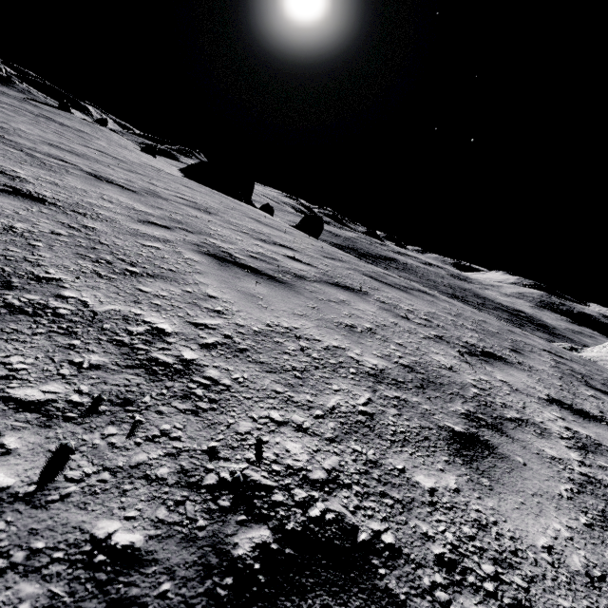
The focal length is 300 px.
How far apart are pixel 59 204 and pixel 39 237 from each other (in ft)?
4.18

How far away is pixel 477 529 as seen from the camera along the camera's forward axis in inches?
47.5

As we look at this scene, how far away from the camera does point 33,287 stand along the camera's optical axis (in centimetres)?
166

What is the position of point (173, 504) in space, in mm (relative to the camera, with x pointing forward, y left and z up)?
(888, 382, -587)

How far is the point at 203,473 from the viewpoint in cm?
101

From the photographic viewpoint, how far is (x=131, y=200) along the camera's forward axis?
4.89 meters

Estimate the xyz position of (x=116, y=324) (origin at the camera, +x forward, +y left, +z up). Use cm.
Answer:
(162, 100, -11)

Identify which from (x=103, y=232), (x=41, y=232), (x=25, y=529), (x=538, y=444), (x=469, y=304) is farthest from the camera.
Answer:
(x=469, y=304)

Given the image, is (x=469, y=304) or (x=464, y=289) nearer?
(x=469, y=304)

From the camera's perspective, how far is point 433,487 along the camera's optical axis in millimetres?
1336

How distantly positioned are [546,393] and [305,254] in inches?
179

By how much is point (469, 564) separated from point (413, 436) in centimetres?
62

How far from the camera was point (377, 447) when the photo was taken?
4.76 ft

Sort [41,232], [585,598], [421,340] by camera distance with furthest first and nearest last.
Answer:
[421,340] > [41,232] > [585,598]

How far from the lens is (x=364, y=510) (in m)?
1.10

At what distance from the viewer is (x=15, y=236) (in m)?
2.17

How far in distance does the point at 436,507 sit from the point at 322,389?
756 millimetres

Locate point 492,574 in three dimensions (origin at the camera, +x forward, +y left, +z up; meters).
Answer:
(1.05, -0.65, -0.93)

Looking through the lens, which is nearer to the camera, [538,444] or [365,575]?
[365,575]

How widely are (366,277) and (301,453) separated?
557 cm

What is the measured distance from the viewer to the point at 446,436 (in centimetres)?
176

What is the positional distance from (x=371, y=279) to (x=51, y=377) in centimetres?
599
